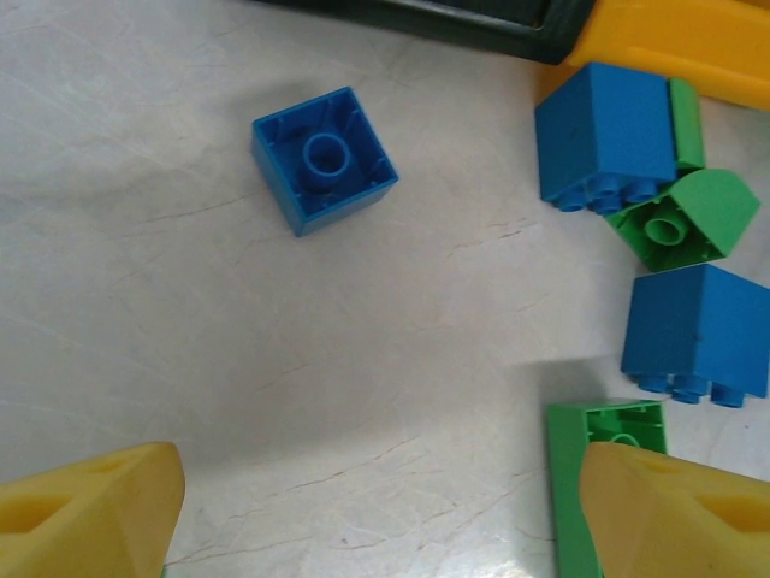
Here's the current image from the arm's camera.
Would a person facing the camera see the upturned blue brick at (325, 159) to the left of the rounded green brick at (671, 219)? Answer in JSON.
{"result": "no"}
If I stand where the camera is, which way do I move my hand to go from the rounded green brick at (671, 219) to the upturned blue brick at (325, 159), left or right? Answer in JSON.
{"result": "left"}
